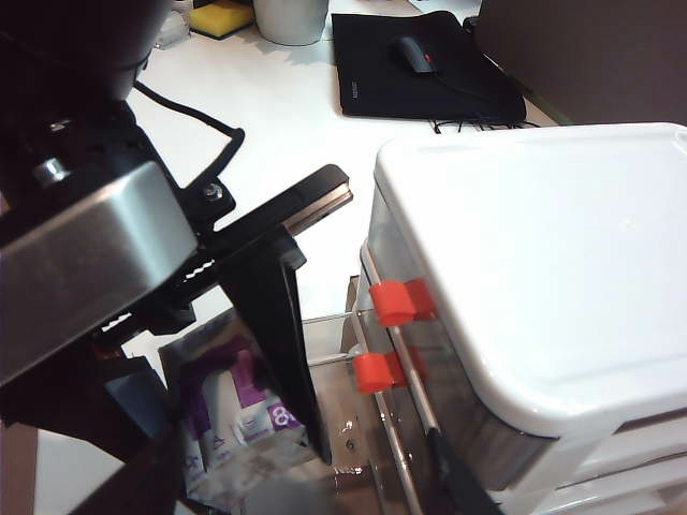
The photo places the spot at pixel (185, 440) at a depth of 18.5 centimeters.
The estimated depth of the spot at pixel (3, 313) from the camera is 11.2 centimeters.
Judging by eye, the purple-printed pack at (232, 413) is 17.7 centimeters from the camera.
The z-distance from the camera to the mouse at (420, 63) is 78.5 centimeters.
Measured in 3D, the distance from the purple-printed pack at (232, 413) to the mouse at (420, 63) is 72.7 centimeters.
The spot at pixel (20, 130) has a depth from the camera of 13.7 centimeters.
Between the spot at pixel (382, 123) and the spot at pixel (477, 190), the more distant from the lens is the spot at pixel (382, 123).
